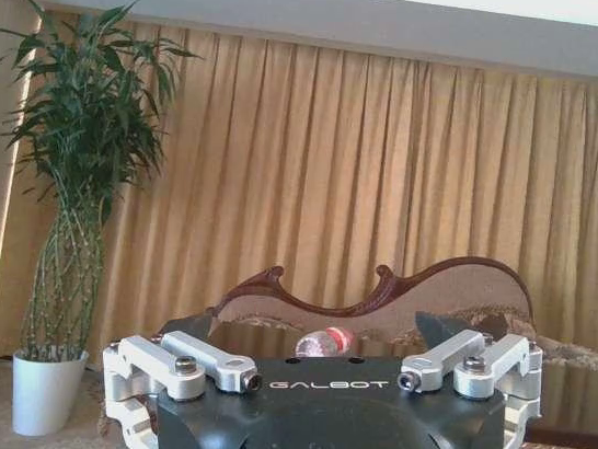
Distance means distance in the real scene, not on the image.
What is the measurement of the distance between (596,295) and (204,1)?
10.077 feet

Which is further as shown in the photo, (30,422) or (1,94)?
(1,94)

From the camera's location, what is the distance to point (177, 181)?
281.1cm

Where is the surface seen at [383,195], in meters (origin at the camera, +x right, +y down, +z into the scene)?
(0.551, -0.190, 2.816)

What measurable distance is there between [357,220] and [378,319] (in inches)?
30.14

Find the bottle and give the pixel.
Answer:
[324, 342]

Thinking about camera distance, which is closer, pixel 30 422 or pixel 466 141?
pixel 30 422

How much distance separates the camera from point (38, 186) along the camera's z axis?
8.891ft

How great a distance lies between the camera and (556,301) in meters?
2.836

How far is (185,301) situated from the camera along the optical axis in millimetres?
2801

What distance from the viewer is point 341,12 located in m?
2.291

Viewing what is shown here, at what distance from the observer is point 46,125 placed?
2023mm

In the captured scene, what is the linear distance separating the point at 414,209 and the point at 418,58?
1.009 metres

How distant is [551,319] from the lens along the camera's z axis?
2836 mm

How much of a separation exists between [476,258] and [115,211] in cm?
218.6

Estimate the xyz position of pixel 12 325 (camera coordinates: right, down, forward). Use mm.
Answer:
(-1831, 648, 2714)

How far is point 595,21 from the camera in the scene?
209.7cm
